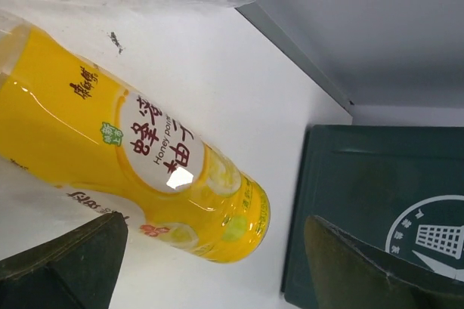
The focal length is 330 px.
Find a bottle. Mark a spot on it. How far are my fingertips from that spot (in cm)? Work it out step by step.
Where the fingertips would meet: pixel (213, 220), depth ~ 14.9 cm
Bottle: pixel (47, 109), depth ~ 11.4 cm
Ahead = object depth - fingertip depth = 11.4 - 14.9 = -3.5 cm
Right of the fingertips ~ -5.7 cm
Down from the fingertips ~ -4.2 cm
Distance = sqrt(ahead**2 + right**2 + down**2) = sqrt((-3.5)**2 + (-5.7)**2 + (-4.2)**2) = 7.9 cm
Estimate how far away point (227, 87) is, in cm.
28.6
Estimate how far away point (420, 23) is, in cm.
33.1
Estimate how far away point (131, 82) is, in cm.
20.1
